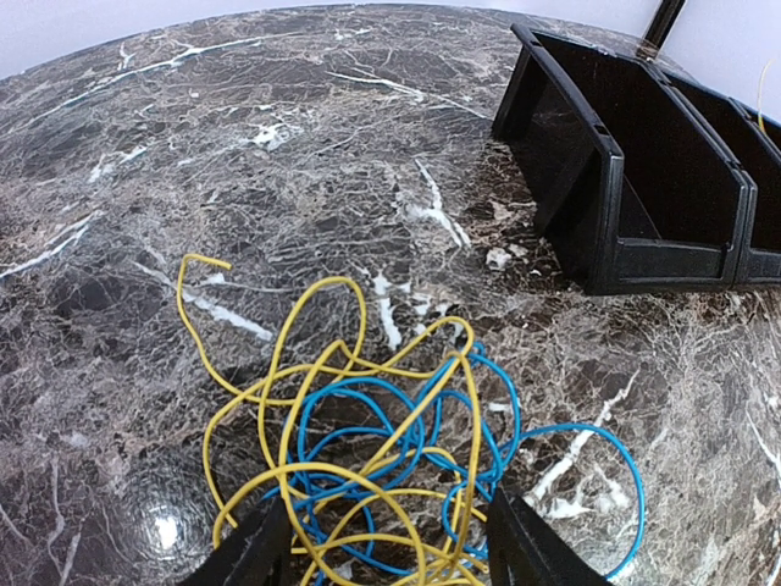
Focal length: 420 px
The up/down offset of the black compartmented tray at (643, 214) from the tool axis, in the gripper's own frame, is 3.6 centimetres up.
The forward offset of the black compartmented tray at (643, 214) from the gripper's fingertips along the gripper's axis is 19.6 centimetres.
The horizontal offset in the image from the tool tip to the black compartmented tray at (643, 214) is 18.6 centimetres right.
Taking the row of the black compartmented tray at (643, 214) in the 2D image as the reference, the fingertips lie below it.
